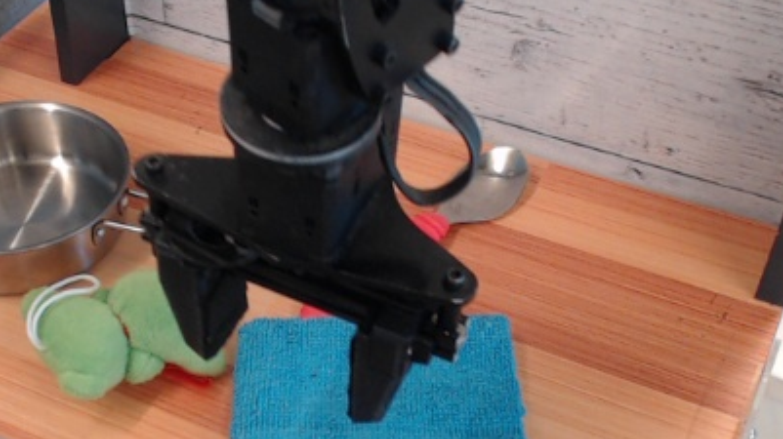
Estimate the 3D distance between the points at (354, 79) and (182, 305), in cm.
10.9
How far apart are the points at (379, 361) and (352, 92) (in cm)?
8.4
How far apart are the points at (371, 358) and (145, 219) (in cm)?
7.9
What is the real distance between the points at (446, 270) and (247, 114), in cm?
6.9
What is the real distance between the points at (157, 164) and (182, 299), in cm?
4.1
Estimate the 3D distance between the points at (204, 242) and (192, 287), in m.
0.014
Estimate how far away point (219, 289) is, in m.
0.361
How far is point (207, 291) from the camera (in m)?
0.352
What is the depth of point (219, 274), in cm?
35.6
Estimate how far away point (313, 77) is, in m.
0.263
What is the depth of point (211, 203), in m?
0.327
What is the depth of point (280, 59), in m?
0.266
